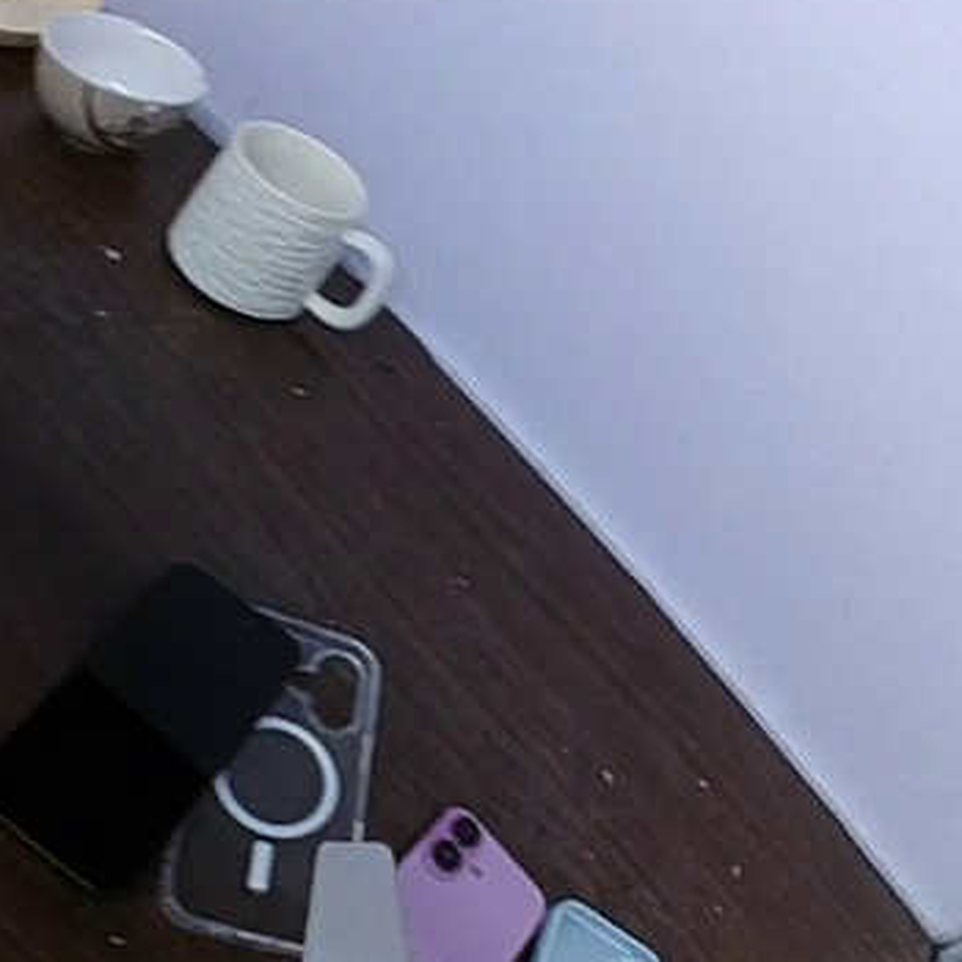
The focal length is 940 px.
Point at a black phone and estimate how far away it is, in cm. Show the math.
Position in the image: (106, 767)
Opposite edges: (75, 672), (211, 779)
Apparent size = sqrt((211 - 75)**2 + (779 - 672)**2) = 173 px
True size ~ 6.7 cm
Depth = focal length * true size / apparent size = 940 * 6.7 / 173 = 36.4 cm
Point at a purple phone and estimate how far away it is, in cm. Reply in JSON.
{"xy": [472, 905], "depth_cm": 39.2}
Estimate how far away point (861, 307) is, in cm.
50.2
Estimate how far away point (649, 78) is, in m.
0.514
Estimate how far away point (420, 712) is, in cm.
45.1
